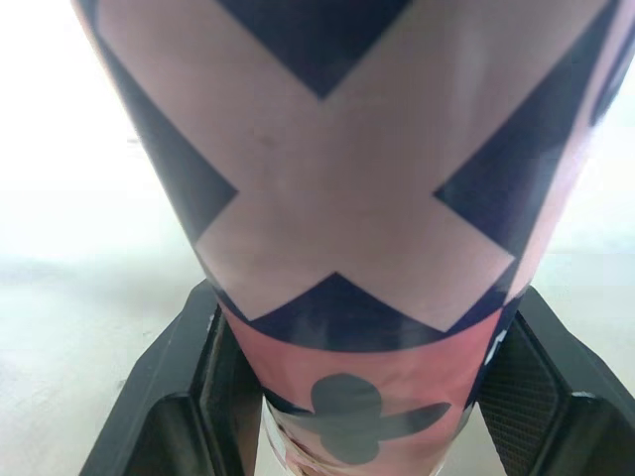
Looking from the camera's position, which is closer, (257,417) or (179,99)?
(179,99)

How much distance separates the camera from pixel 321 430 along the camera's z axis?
0.212ft

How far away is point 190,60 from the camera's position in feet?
0.129

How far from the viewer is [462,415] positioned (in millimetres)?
71

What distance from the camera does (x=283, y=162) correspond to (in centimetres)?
4.4

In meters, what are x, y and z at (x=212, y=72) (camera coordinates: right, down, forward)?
(-0.011, -0.017, 0.039)

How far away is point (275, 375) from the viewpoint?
6.2 centimetres

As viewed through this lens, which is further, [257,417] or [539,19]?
[257,417]

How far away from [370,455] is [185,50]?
0.067m

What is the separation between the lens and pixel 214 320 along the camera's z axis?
66 mm

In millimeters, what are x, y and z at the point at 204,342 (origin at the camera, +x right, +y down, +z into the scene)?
(-18, 16, 62)

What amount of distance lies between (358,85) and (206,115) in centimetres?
1.7

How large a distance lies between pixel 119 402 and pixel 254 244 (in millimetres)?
32

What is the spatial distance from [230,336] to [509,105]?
53 mm

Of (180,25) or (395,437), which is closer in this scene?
(180,25)

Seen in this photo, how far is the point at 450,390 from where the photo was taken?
6.2 cm

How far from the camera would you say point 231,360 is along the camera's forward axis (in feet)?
0.209

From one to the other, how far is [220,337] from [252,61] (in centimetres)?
4.4

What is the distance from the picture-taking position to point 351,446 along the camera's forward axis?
0.215 feet

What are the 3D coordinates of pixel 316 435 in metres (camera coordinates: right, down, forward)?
(-0.001, 0.034, 0.066)

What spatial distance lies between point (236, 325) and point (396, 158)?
0.118 feet
